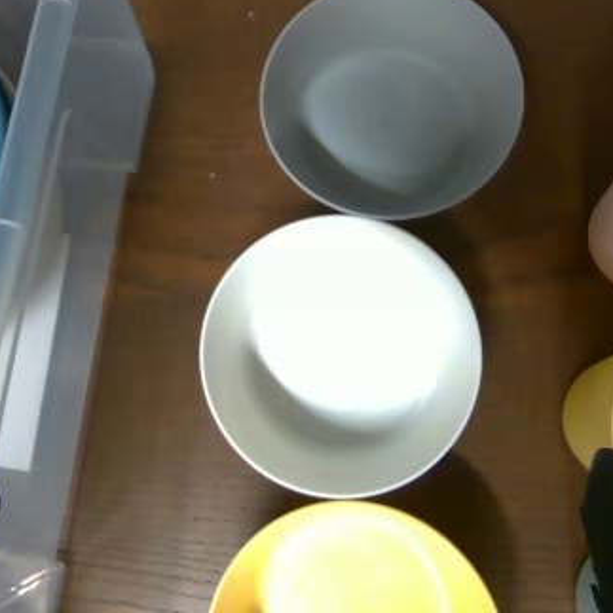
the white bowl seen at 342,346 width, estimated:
11.9 cm
